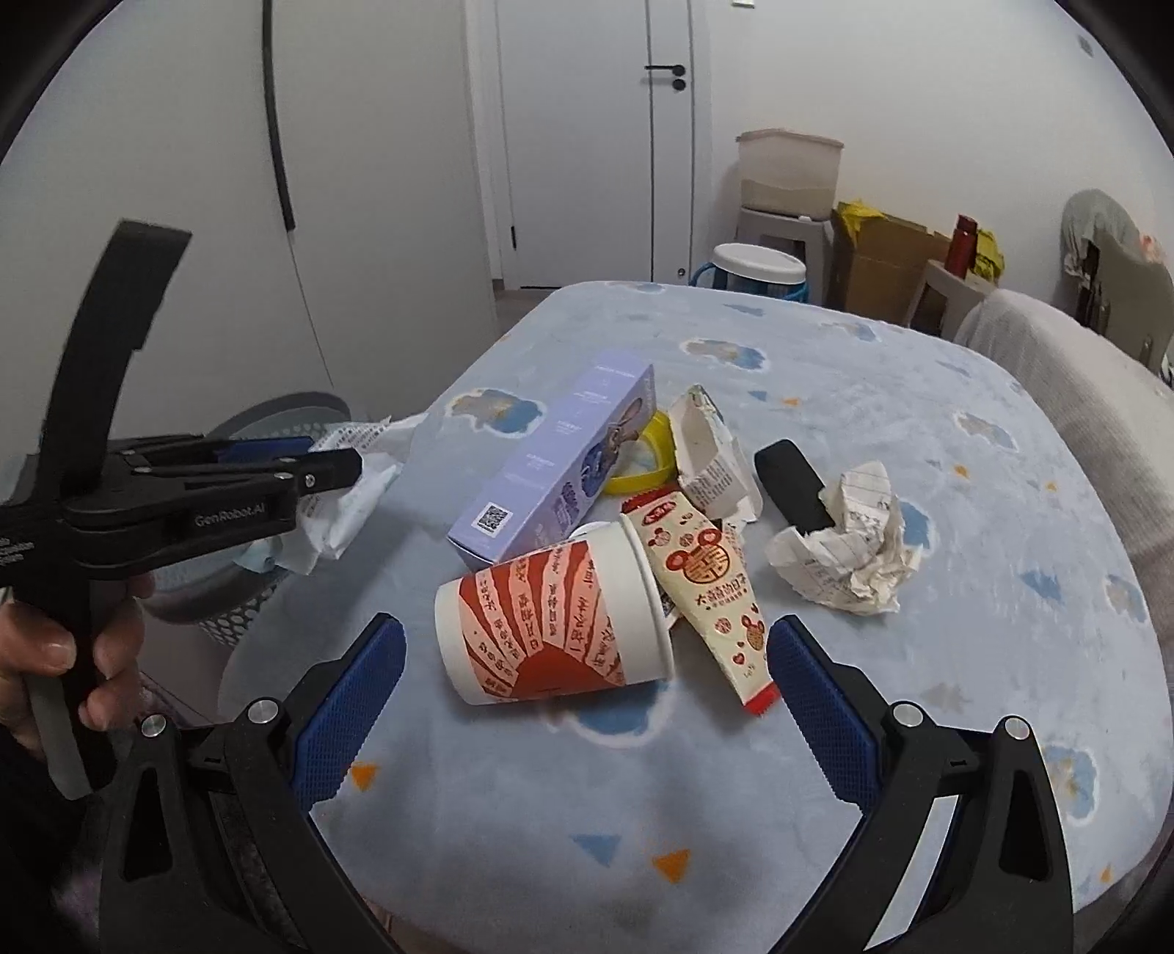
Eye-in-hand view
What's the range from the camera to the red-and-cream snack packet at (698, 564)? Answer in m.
Around 0.197 m.

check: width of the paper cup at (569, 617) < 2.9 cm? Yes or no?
no

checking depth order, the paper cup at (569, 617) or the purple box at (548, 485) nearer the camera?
The paper cup is closer.

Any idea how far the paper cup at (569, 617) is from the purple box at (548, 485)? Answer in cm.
roughly 7.7 cm

